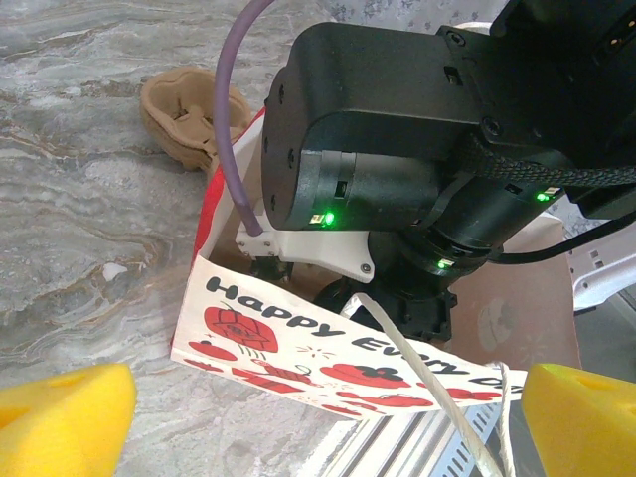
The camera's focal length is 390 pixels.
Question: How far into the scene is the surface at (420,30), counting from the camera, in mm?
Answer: 722 millimeters.

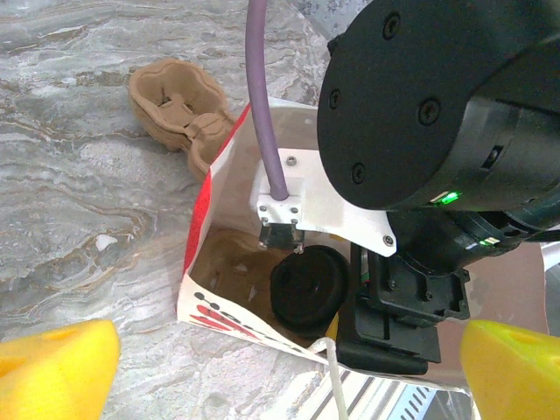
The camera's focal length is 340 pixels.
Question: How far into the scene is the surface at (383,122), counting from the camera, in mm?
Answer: 89 millimeters.

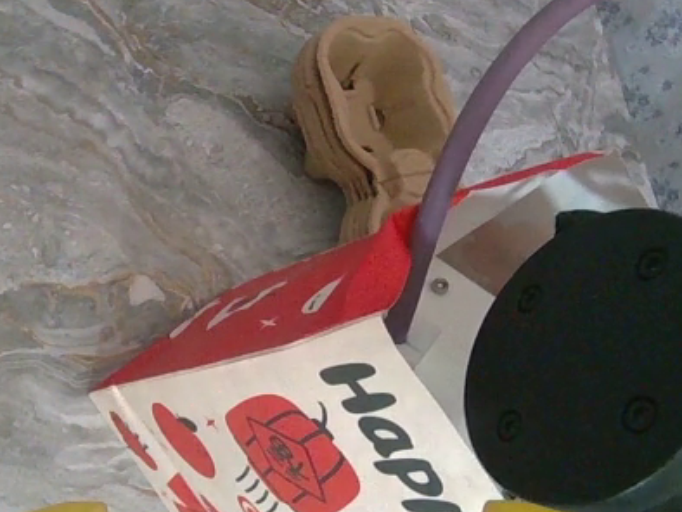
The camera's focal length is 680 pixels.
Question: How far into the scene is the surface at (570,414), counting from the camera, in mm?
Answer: 118 millimeters.

